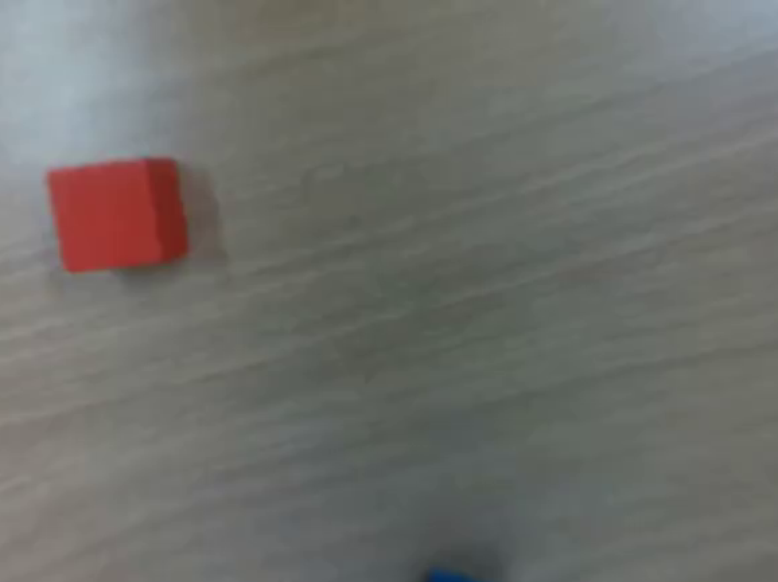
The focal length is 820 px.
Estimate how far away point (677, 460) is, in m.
0.233
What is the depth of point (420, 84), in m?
0.222
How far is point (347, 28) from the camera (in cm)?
22.0
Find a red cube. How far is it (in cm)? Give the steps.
Pixel: (119, 209)
Opposite edges: (56, 223), (182, 206)
Apparent size = √((182 - 56)² + (223 - 206)²) = 127 px
Actual size ≈ 3.3 cm
Distance from the camera = focal length × actual size / apparent size = 820 × 3.3 / 127 = 21.3 cm
